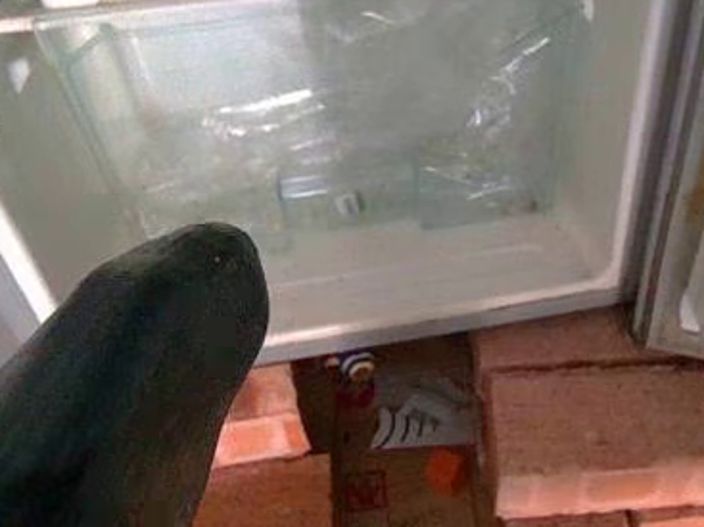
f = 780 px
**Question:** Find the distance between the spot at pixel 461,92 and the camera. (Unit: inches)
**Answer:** 21.5

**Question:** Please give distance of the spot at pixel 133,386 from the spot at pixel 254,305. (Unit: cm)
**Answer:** 3.6

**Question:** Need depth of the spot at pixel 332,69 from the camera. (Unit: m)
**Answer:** 0.528

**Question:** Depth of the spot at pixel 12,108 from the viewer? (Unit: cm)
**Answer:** 48.6

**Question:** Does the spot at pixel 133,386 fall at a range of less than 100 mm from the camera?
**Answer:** yes

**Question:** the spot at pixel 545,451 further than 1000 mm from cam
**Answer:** no

